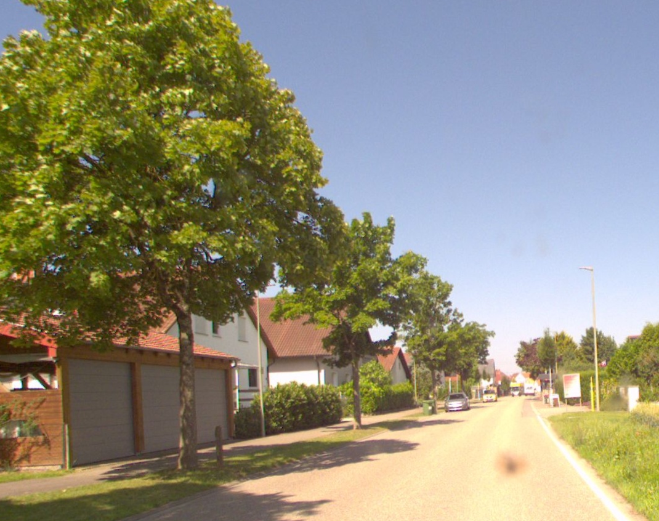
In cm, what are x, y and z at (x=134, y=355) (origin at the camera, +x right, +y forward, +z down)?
(-531, 1918, 282)

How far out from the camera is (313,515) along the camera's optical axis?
24.6 feet

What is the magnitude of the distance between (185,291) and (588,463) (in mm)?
9140

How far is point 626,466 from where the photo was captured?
780 centimetres

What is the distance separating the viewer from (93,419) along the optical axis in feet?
57.4

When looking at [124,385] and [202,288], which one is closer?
[202,288]

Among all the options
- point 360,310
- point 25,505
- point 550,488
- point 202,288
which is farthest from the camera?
point 360,310

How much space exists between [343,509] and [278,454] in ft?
32.1

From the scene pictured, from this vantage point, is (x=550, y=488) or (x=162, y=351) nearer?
(x=550, y=488)

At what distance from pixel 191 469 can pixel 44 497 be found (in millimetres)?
2818

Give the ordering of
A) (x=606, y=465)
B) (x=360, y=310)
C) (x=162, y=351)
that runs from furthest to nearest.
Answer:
(x=360, y=310) > (x=162, y=351) > (x=606, y=465)

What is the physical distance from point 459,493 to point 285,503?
2.54m

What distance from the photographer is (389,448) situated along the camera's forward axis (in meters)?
16.4

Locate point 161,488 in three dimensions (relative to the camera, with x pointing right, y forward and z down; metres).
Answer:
(-2.88, 11.22, 3.99)

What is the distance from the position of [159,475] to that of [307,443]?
8.97m

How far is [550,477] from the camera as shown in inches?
361

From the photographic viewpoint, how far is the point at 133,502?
10025 mm

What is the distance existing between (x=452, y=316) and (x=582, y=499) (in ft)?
142

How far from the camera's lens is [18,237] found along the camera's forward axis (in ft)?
35.7

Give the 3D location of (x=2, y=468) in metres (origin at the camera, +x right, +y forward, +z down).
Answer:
(-7.58, 16.44, 5.09)

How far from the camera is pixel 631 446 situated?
976cm

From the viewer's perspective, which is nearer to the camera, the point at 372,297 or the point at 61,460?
the point at 61,460

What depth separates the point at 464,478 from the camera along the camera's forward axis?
377 inches
